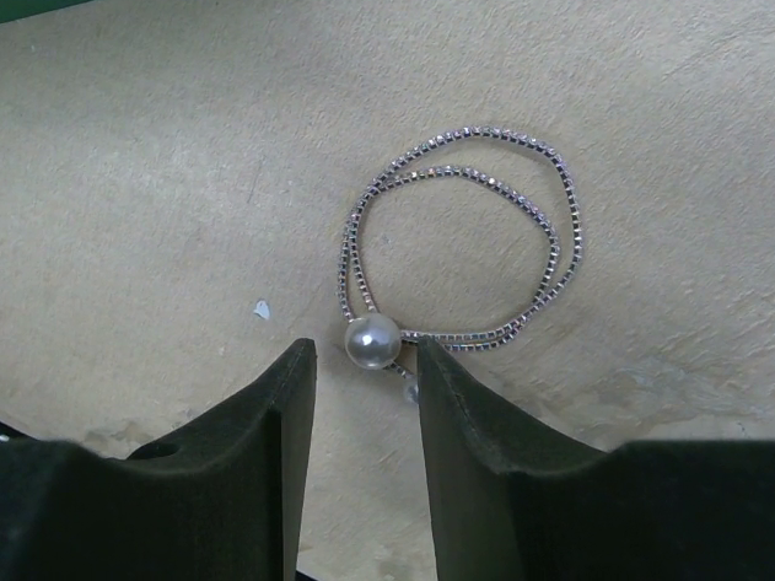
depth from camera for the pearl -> 6.0 inches
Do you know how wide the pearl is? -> 0.6 inches
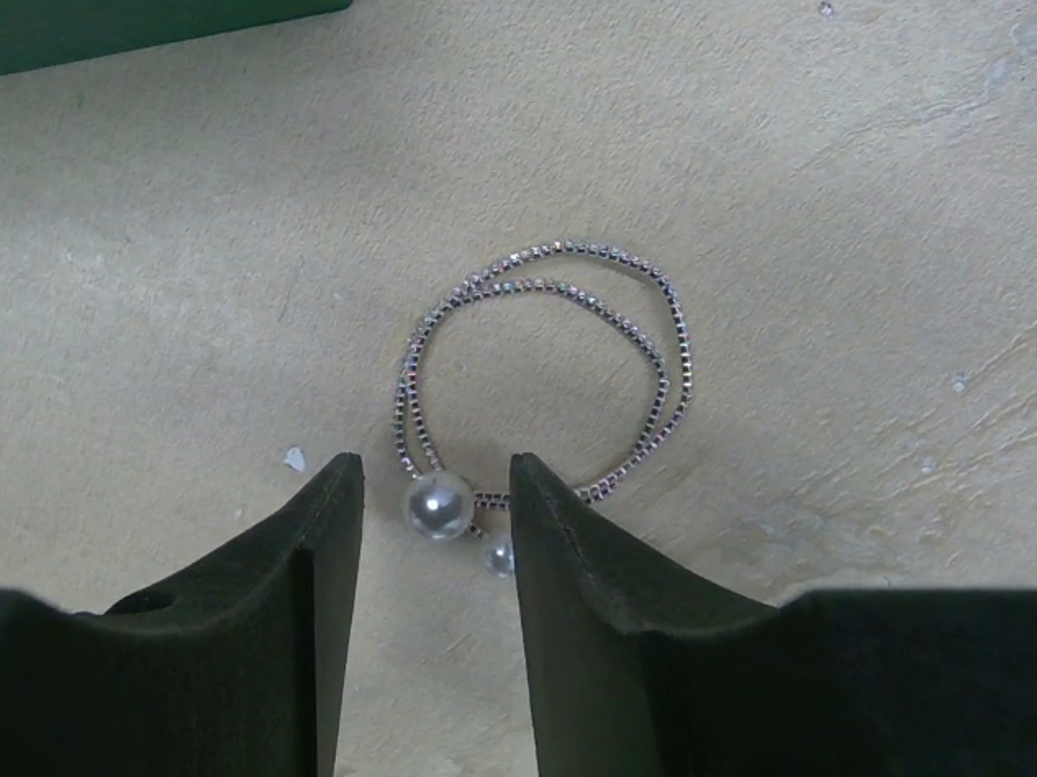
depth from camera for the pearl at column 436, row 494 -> 6.5 inches
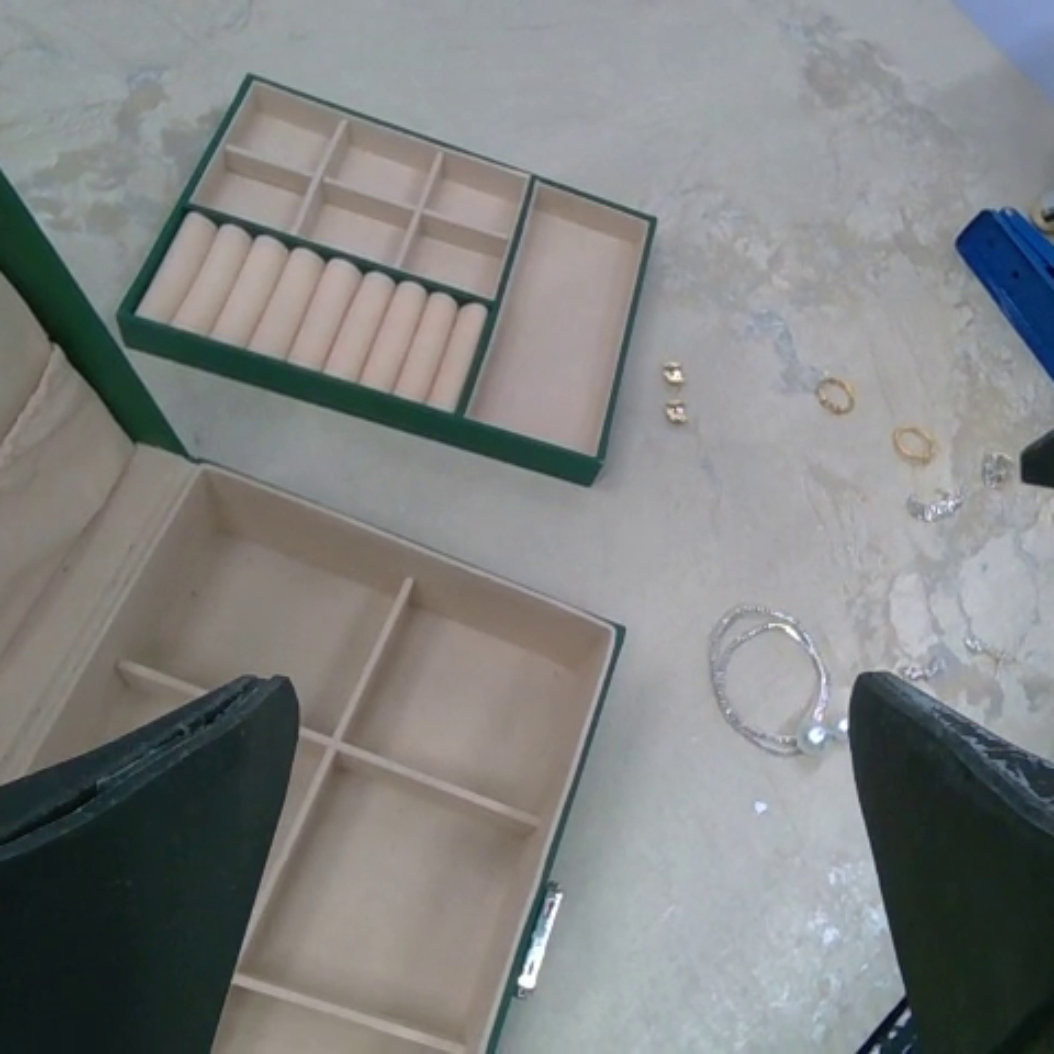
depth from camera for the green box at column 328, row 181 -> 17.8 inches
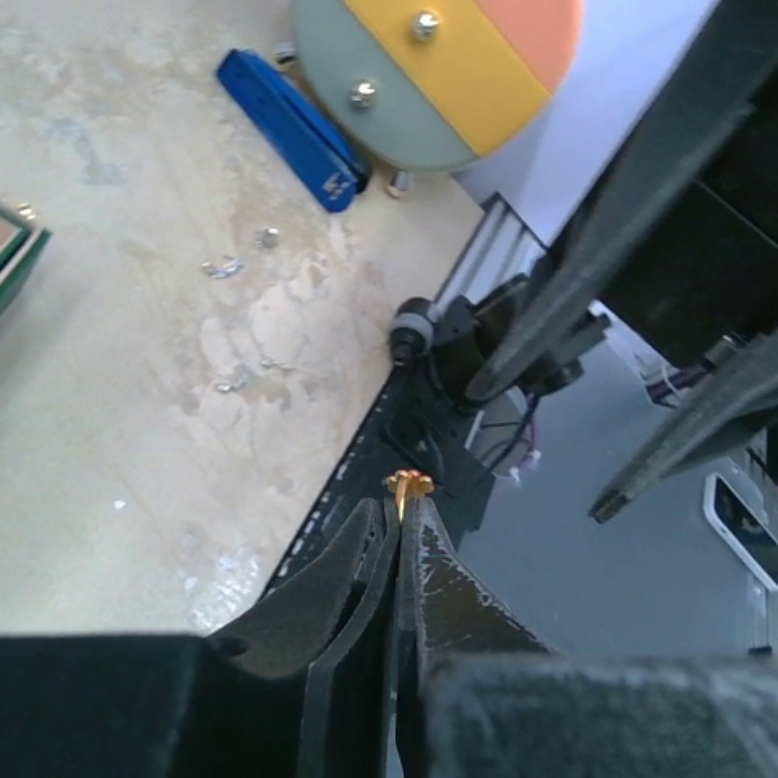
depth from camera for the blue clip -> 23.0 inches
